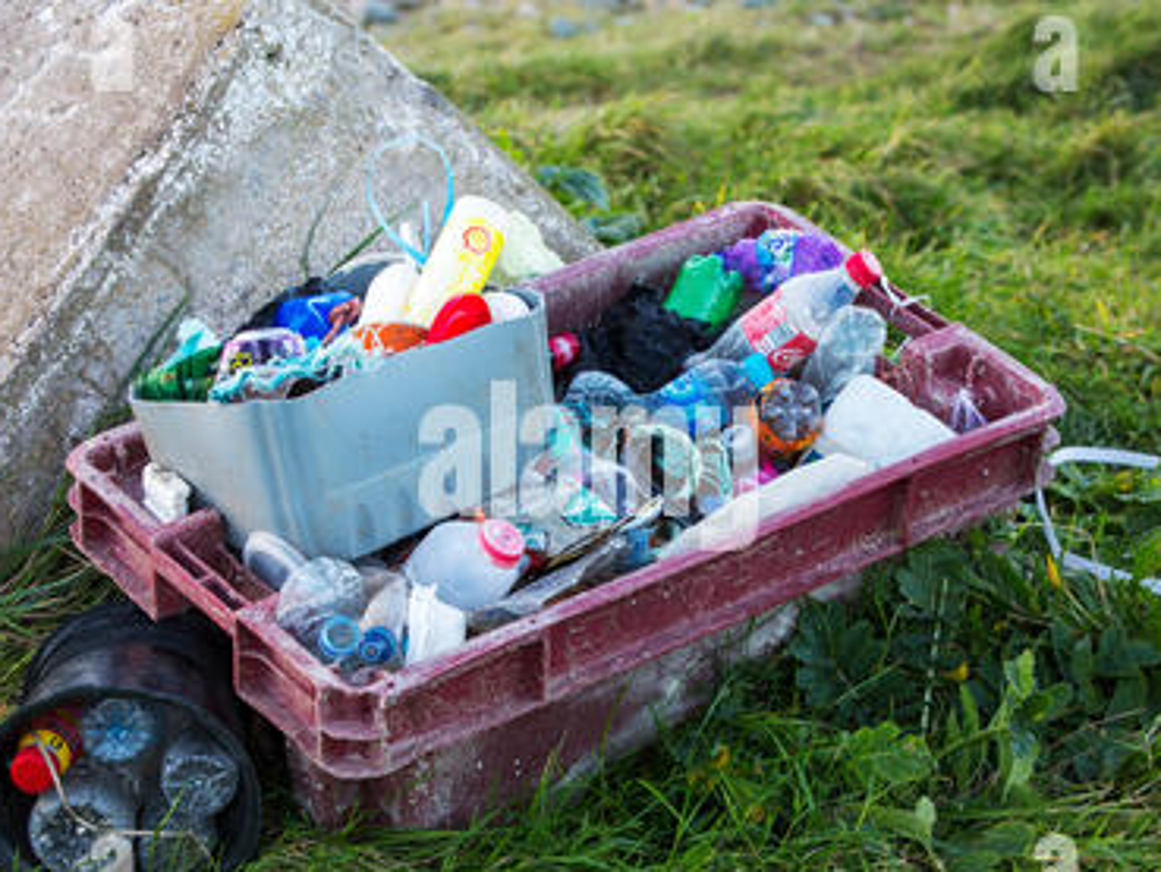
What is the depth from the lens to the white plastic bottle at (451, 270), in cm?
307.6
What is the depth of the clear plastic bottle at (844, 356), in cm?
317.8
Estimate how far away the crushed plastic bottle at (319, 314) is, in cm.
310.5
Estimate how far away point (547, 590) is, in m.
2.676
